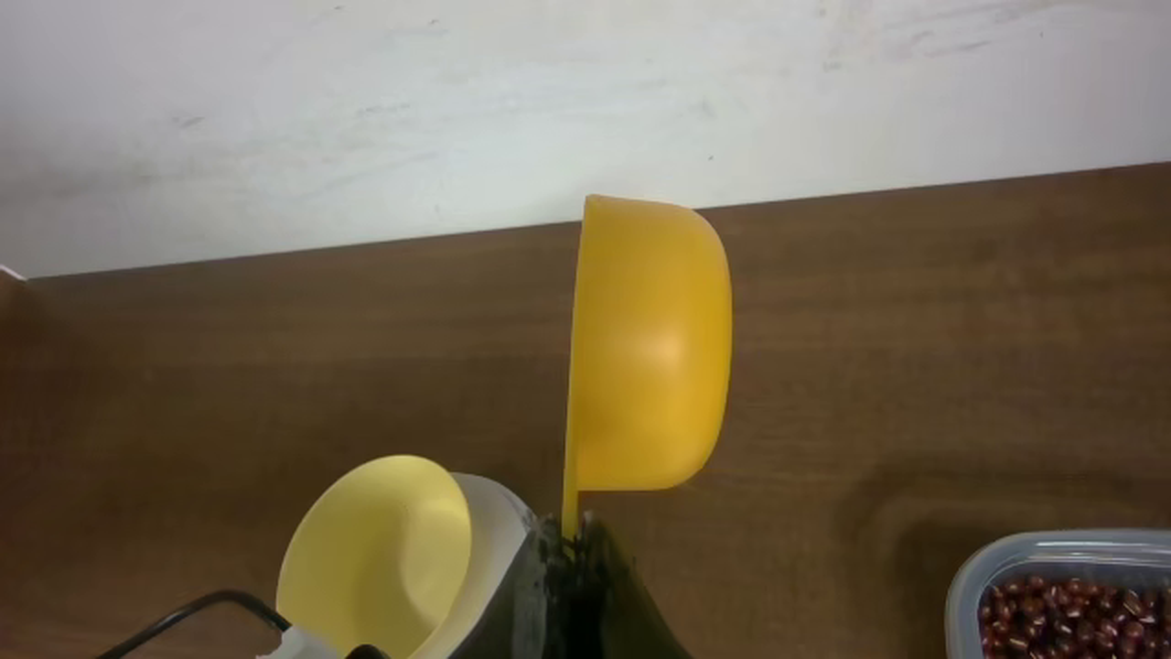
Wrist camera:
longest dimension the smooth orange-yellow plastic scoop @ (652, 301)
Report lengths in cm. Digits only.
5.3
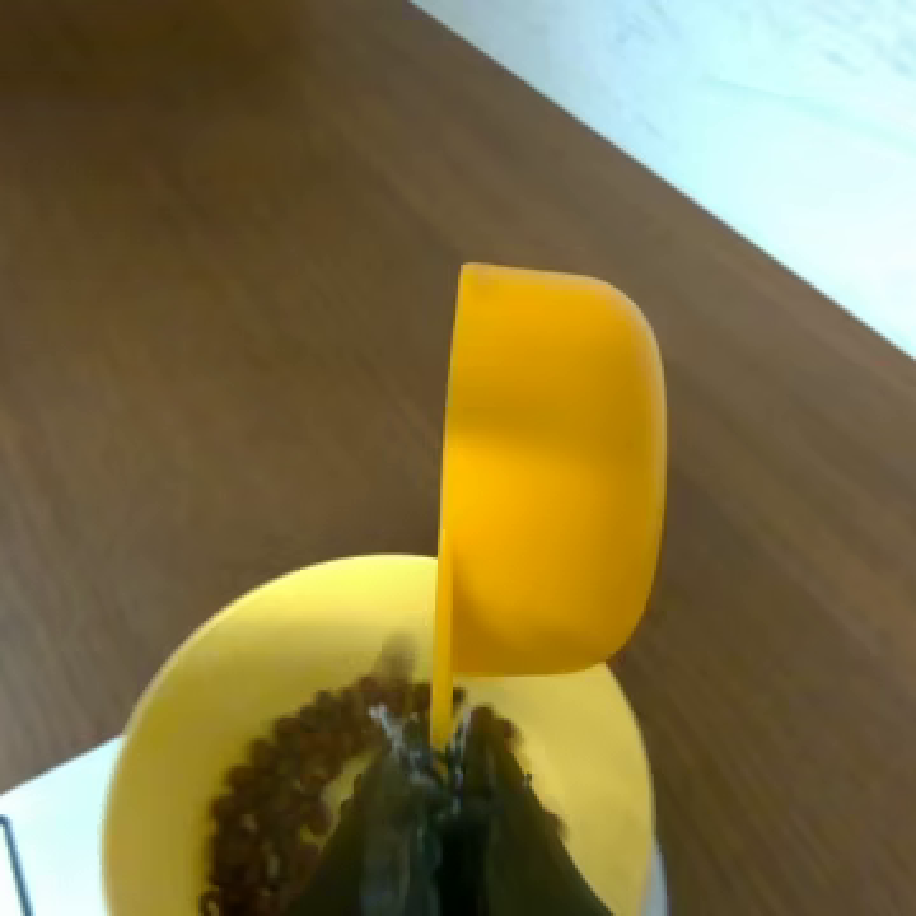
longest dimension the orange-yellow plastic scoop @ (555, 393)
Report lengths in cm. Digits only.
5.1
